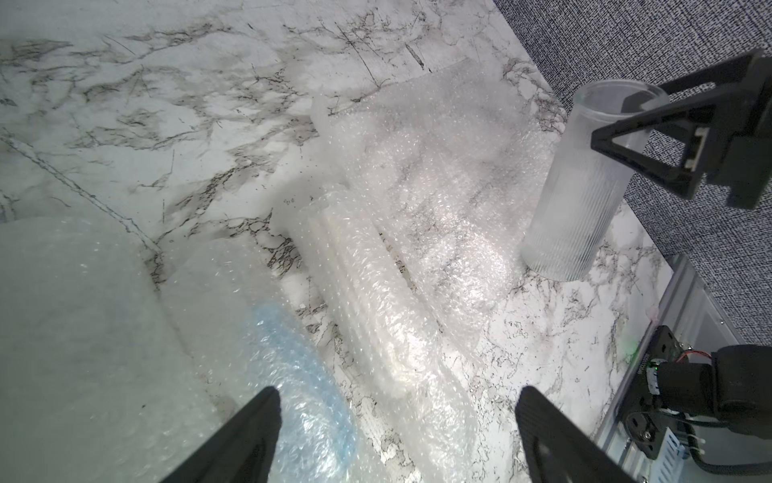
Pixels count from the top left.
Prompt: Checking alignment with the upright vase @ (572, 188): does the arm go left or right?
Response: Easy: right.

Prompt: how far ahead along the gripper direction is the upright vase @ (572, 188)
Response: Something like 186 millimeters.

